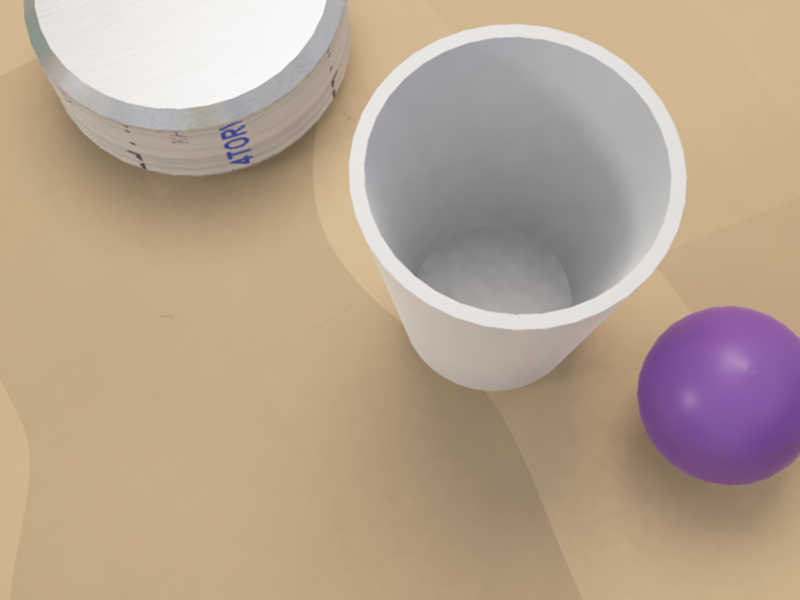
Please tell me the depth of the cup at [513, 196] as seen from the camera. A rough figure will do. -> 31 cm
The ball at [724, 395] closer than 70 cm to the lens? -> yes
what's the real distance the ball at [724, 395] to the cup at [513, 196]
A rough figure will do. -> 8 cm
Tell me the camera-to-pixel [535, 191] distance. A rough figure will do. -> 30 cm
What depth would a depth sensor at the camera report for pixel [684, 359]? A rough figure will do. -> 28 cm
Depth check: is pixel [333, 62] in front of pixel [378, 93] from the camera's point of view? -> no
